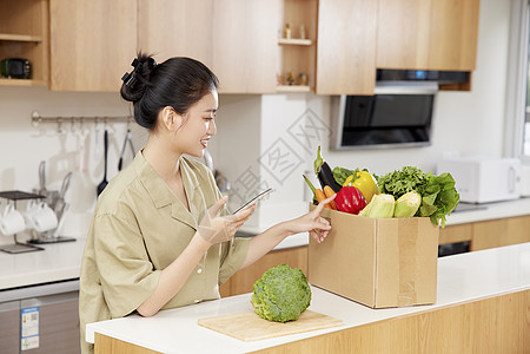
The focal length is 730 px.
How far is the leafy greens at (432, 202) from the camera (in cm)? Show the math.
Edge pixels: (379, 176), (446, 220)
Physical span: about 21.0 cm
Span in the image = sqrt((446 - 379)^2 + (220 - 176)^2) = 80 px
Distance = focal length * physical span / span in the image = 730 * 21.0 / 80 = 191.6 cm
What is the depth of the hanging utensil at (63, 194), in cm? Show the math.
Edge pixels: (72, 172), (57, 217)
Physical span: about 22.2 cm
Span in the image = sqrt((72 - 57)^2 + (217 - 172)^2) = 47 px
Distance = focal length * physical span / span in the image = 730 * 22.2 / 47 = 344.8 cm
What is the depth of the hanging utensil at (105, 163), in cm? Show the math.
Edge pixels: (106, 129), (98, 196)
Physical span: about 33.3 cm
Span in the image = sqrt((106 - 98)^2 + (196 - 129)^2) = 67 px
Distance = focal length * physical span / span in the image = 730 * 33.3 / 67 = 362.8 cm
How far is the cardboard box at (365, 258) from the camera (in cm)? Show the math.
Edge pixels: (308, 257), (437, 257)
Physical span: about 33.9 cm
Span in the image = 437 - 308 = 129 px
Distance = focal length * physical span / span in the image = 730 * 33.9 / 129 = 191.8 cm
